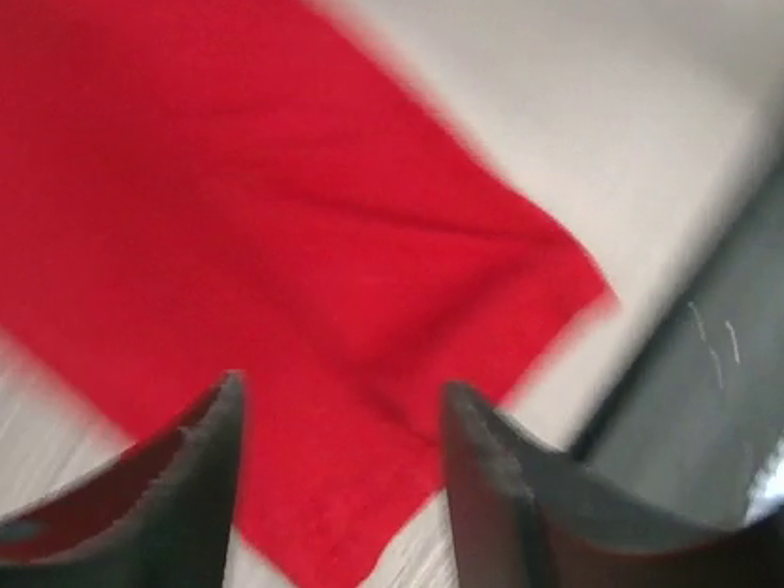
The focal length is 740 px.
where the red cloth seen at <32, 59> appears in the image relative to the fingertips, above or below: Above.
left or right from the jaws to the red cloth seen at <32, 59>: Left.
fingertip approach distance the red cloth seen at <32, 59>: 0.220 metres.
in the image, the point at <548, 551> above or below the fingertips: Below.
